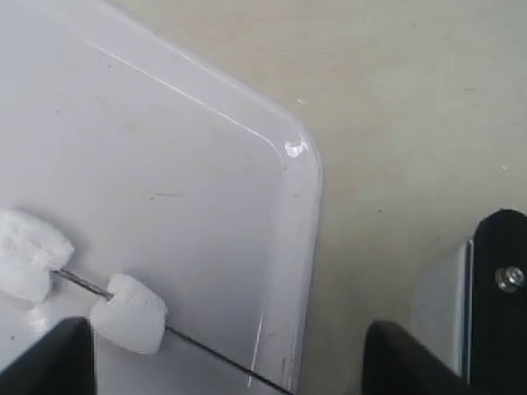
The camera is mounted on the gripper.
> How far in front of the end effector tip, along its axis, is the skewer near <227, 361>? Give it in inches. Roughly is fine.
~4 in.
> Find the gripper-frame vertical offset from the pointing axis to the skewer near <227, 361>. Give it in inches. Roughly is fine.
Down by 3 in.
